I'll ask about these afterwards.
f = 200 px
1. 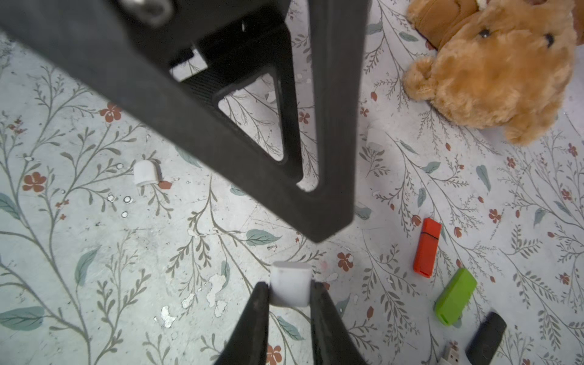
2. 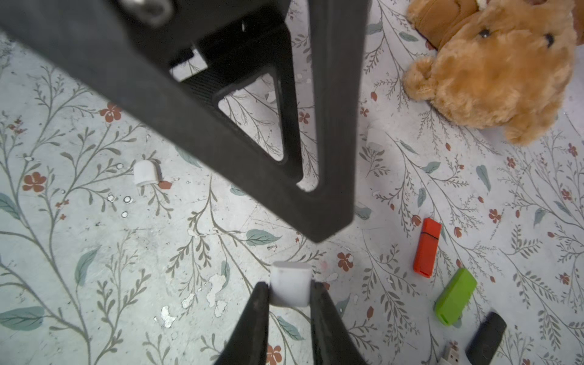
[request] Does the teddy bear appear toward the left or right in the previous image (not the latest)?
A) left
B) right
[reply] B) right
